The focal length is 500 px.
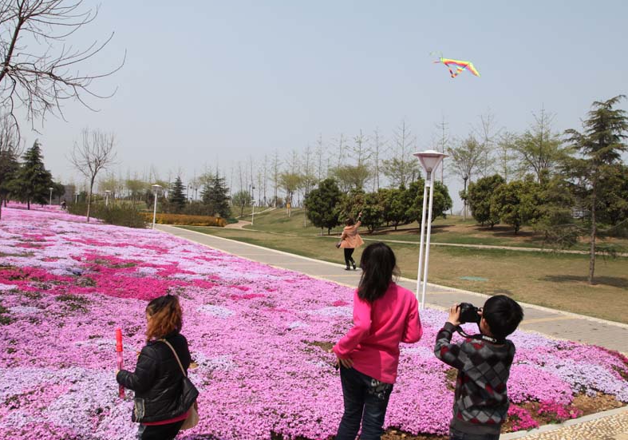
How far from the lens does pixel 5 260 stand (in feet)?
37.5

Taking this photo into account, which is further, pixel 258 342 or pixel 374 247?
pixel 258 342

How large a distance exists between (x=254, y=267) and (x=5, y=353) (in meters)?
10.8

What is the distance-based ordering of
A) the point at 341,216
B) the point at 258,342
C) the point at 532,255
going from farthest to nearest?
1. the point at 341,216
2. the point at 532,255
3. the point at 258,342

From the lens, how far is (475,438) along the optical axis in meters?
3.05

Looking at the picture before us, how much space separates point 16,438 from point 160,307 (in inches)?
69.3

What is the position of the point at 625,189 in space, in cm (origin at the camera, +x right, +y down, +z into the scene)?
(1831, -177, 2984)

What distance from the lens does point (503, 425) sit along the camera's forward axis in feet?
16.8

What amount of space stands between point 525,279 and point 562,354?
10.4 meters

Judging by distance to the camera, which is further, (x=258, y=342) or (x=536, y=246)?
(x=536, y=246)

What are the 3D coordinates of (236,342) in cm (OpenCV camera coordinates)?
(-108, 171, 697)

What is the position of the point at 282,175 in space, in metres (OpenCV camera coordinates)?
(-4.49, -6.24, 70.21)

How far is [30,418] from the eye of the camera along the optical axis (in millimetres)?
4152

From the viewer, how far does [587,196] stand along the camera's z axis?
1686 centimetres

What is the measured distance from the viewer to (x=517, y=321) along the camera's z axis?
3.06m

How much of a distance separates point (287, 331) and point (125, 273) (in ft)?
18.9

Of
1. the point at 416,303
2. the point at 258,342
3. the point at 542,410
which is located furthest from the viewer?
the point at 258,342

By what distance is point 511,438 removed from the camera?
4687 millimetres

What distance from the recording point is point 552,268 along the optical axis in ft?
64.2

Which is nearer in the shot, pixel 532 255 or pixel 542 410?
pixel 542 410

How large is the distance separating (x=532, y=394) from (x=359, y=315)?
3.64m

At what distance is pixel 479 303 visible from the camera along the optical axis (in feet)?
41.3

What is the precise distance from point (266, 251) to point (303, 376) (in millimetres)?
18424
